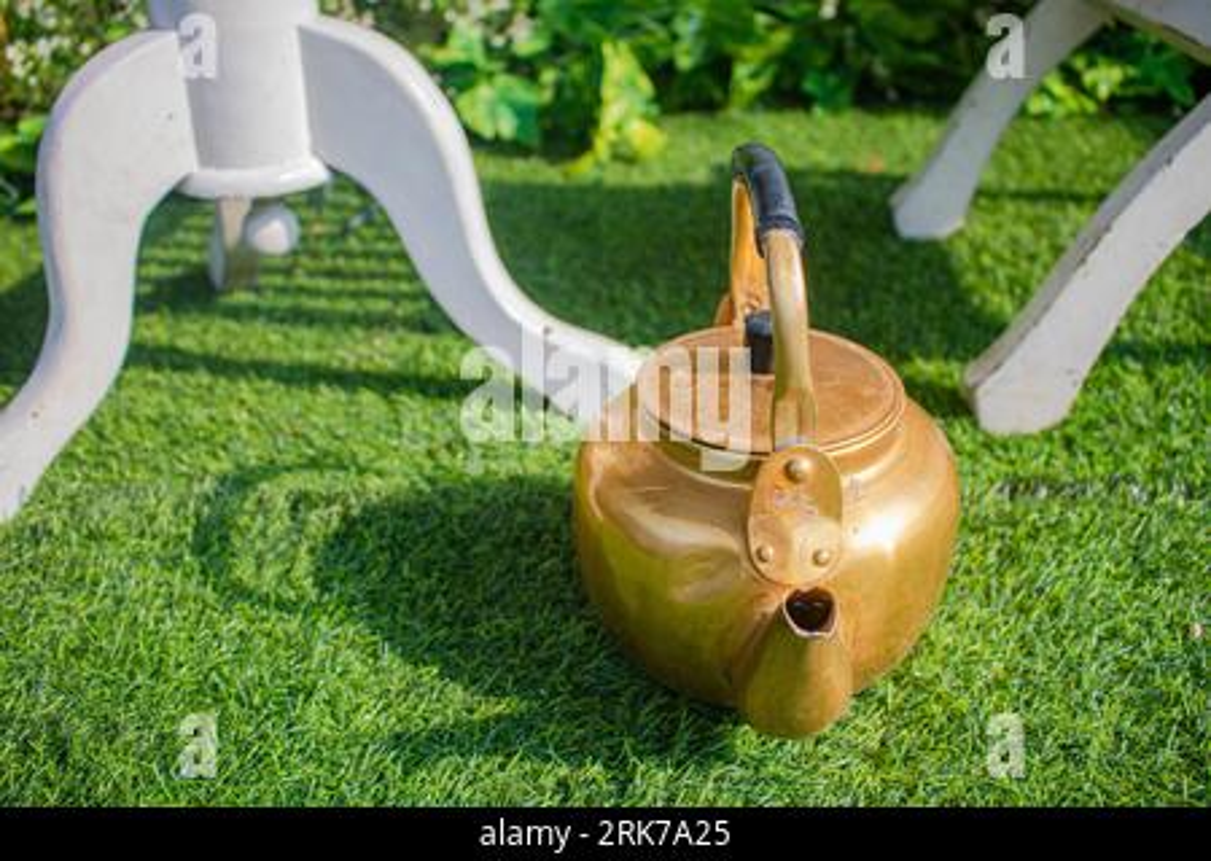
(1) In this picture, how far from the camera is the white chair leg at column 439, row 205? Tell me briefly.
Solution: Approximately 116.4cm.
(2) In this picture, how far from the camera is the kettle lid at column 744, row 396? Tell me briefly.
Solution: Approximately 94.4cm.
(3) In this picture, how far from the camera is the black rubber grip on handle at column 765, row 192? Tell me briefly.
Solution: Approximately 91.6cm.
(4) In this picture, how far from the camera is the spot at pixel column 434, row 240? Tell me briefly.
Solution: Approximately 118.2cm.
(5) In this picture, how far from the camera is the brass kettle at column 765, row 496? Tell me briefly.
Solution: Approximately 89.6cm.
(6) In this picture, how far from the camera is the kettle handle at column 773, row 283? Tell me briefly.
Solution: Approximately 86.9cm.
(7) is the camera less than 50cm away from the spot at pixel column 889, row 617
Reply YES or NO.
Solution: NO
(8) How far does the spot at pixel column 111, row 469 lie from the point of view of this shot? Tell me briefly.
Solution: 122.7cm from the camera.
